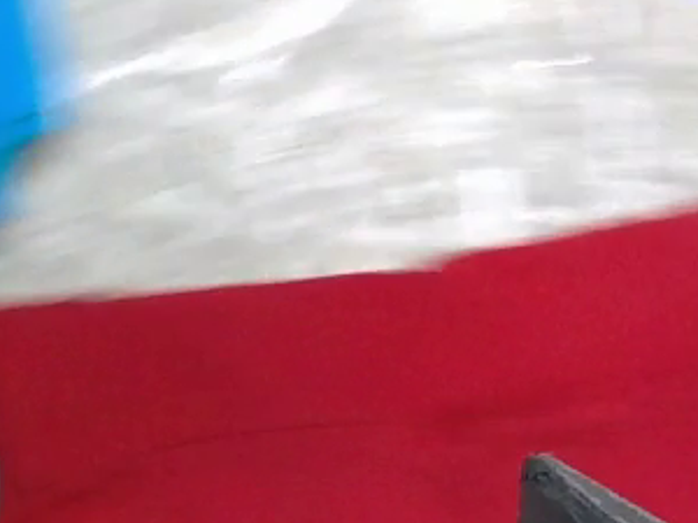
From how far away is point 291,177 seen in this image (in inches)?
17.53

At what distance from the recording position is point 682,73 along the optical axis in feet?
1.946

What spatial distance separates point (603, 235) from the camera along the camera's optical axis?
1.700 feet

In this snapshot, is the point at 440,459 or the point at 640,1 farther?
the point at 640,1

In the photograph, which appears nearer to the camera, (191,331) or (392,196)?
(191,331)

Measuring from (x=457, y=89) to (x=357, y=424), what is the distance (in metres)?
0.199

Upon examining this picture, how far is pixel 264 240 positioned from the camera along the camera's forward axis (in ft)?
1.406

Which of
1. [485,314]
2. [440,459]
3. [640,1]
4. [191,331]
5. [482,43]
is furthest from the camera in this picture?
[640,1]

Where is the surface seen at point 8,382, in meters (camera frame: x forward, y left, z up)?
(0.344, 0.133, -0.047)

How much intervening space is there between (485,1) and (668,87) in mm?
135

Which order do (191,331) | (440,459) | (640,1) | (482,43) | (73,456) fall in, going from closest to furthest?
(73,456) < (191,331) < (440,459) < (482,43) < (640,1)

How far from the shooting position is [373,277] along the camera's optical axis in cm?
43.9

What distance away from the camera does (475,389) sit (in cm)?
44.4

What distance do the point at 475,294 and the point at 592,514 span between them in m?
0.352

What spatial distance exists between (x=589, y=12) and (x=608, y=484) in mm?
281

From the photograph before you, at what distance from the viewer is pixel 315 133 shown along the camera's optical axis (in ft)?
1.506

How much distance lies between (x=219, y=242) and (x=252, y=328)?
0.142 feet

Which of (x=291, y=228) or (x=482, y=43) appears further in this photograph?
(x=482, y=43)

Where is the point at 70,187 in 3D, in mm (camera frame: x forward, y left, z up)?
(394, 121, 32)

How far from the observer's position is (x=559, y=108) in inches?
21.18

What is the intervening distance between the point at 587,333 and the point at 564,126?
0.123m

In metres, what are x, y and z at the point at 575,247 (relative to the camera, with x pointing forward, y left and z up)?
(0.507, -0.122, 0.007)

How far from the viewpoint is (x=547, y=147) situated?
525 mm
